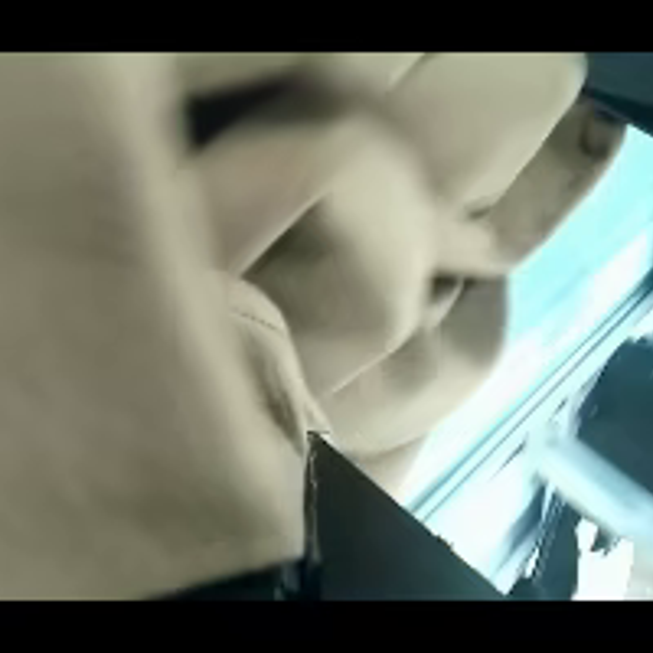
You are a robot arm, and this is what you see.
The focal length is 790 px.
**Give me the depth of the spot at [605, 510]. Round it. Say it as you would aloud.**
fifty centimetres

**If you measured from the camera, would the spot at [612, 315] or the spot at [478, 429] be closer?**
the spot at [478, 429]

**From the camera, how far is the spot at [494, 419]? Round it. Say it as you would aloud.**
forty-six centimetres

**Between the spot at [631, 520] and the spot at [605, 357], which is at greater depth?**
the spot at [605, 357]

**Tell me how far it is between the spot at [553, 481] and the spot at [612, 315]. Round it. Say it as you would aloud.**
thirteen centimetres

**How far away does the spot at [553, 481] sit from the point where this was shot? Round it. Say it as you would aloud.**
fifty-two centimetres

